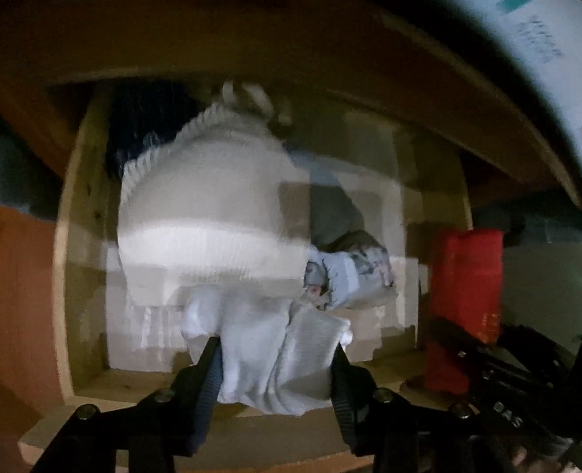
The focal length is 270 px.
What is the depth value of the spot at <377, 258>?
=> The z-distance from the camera to the spot at <377, 258> is 22.4 centimetres.
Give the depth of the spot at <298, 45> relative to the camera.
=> The distance from the camera to the spot at <298, 45> comes out to 8.9 centimetres.
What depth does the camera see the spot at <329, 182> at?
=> From the viewpoint of this photo, the spot at <329, 182> is 22.7 centimetres away.
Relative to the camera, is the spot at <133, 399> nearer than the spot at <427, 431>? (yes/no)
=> no
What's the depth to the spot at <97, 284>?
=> The spot at <97, 284> has a depth from the camera of 17.8 centimetres.
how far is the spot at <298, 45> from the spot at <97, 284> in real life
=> Taking depth into account, the spot at <97, 284> and the spot at <298, 45> are 21.6 centimetres apart.
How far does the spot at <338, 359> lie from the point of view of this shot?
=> From where the picture was taken, the spot at <338, 359> is about 9.8 centimetres away.
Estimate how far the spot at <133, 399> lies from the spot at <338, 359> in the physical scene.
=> The spot at <338, 359> and the spot at <133, 399> sit about 14.3 centimetres from each other.
